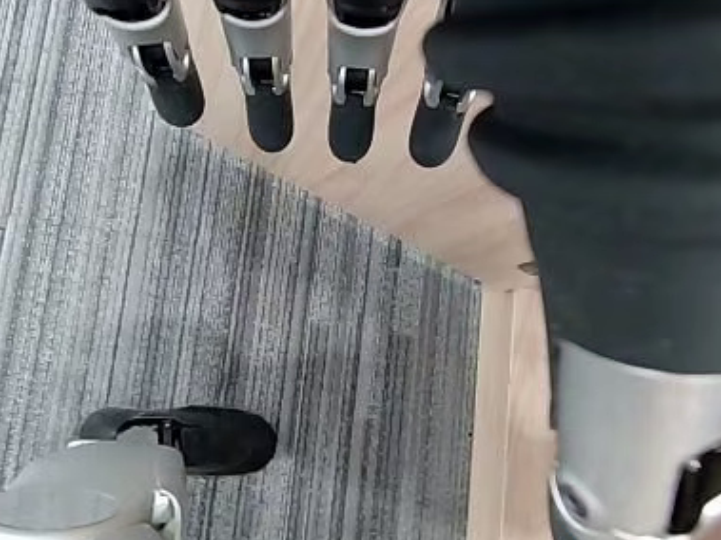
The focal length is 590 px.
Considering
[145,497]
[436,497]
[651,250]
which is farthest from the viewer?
[436,497]

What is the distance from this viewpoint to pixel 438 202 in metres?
0.52

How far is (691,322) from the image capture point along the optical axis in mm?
68

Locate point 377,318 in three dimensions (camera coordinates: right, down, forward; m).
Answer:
(0.017, 0.053, 0.649)

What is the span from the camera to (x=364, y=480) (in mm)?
618

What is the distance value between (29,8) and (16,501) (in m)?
0.51

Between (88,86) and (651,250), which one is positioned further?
(88,86)

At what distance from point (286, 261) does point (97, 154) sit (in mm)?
214

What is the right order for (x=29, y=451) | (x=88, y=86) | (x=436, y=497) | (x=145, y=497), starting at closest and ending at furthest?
(x=145, y=497) < (x=29, y=451) < (x=88, y=86) < (x=436, y=497)

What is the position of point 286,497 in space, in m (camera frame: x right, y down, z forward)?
(-0.076, 0.230, 0.587)

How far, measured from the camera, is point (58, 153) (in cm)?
55.9

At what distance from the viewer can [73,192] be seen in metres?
0.56

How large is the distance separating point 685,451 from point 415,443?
1.931 feet

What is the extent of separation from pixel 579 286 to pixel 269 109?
132 millimetres

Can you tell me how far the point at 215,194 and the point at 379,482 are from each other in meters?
0.35

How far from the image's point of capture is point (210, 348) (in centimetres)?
58.1

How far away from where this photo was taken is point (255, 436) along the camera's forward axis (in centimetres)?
57.2

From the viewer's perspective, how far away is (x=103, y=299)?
55.3cm

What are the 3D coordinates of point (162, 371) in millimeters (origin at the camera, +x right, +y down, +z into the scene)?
(-194, 99, 562)

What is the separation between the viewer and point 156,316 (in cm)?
56.8

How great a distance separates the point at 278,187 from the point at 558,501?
0.56m

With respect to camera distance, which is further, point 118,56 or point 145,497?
point 118,56

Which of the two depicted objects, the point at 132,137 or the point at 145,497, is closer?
the point at 145,497
